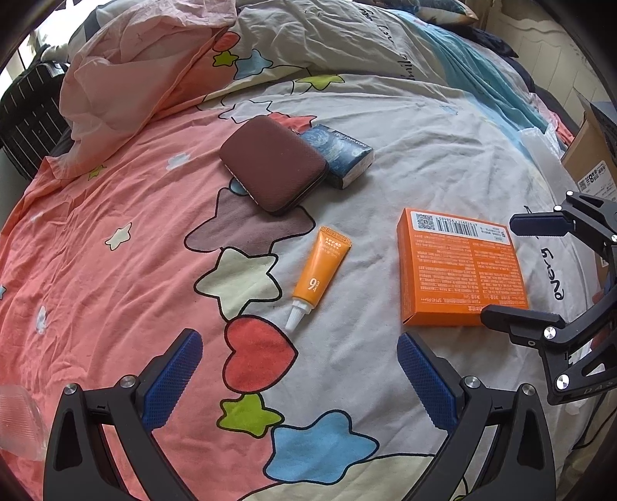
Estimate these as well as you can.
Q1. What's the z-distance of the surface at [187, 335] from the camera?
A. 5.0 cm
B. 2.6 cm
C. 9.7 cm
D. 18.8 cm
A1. C.

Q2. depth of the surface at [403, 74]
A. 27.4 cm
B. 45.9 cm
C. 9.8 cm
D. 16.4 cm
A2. A.

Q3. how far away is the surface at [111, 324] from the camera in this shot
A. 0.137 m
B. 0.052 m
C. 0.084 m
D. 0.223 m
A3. A.

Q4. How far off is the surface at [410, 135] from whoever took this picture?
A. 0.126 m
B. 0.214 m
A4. B.

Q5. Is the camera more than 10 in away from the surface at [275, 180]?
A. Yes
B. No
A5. B.

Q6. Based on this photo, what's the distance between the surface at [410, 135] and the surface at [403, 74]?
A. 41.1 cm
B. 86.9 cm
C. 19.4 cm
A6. C.

